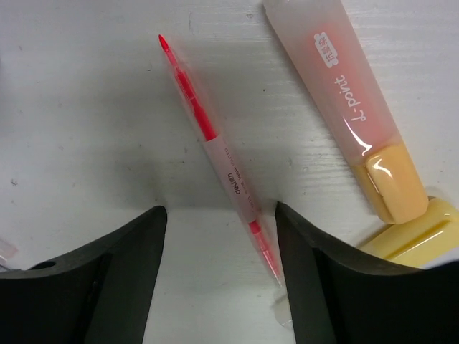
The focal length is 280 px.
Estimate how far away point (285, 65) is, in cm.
11.7
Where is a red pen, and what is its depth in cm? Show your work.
Position in the image: (226, 168)
Edge pixels: (212, 163), (231, 153)
Size in pixels = √((231 − 212)² + (163 − 153)²) = 21 px
Actual size ≈ 1.1 cm
Distance from the camera = focal length × actual size / size in pixels = 280 × 1.1 / 21 = 14.7 cm
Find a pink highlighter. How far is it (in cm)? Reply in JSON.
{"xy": [314, 30], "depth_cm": 10.3}
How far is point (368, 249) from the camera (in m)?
0.154
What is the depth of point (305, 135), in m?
0.131
